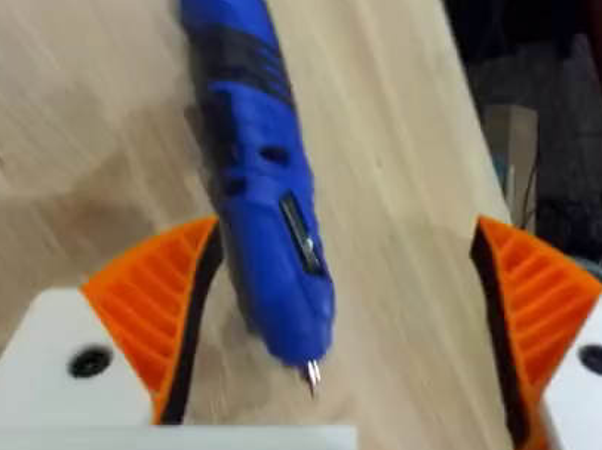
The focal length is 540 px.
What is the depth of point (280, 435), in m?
0.094
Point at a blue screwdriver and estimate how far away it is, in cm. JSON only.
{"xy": [242, 82], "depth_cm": 17.2}
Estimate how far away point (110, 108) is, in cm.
17.2
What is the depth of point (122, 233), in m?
0.181
